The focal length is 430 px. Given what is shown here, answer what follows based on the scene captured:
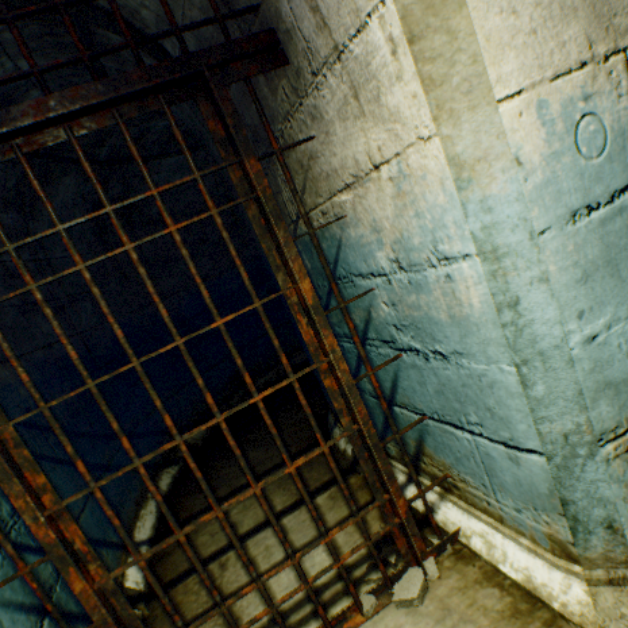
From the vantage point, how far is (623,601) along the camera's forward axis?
1262 millimetres

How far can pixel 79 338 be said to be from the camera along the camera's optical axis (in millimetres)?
3644

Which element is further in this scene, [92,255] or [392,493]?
[92,255]

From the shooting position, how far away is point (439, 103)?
1119 millimetres

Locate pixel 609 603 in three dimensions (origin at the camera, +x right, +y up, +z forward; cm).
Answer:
(91, -89, 128)

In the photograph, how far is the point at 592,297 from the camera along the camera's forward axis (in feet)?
3.95

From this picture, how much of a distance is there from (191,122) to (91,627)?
280cm

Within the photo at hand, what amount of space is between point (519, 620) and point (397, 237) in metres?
1.41

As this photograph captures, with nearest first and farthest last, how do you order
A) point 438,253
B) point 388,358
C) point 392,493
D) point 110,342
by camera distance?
1. point 438,253
2. point 392,493
3. point 388,358
4. point 110,342

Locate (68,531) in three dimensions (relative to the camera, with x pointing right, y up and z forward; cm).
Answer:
(-81, -72, 133)

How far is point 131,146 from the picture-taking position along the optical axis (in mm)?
1381

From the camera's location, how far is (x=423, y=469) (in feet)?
6.95

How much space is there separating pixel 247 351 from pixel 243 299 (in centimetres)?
70

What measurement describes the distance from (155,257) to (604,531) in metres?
4.79

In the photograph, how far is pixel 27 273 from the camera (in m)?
1.27

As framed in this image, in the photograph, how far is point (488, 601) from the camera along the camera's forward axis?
1561mm

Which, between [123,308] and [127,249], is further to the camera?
[123,308]

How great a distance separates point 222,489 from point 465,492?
7.06 ft

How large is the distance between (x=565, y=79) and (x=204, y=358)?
4614mm

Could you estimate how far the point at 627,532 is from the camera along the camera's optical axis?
4.26 feet

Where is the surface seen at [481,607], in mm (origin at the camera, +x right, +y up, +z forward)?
(632, -1111, 1551)

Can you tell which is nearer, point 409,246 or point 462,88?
point 462,88

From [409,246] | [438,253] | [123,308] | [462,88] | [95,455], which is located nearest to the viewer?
[462,88]
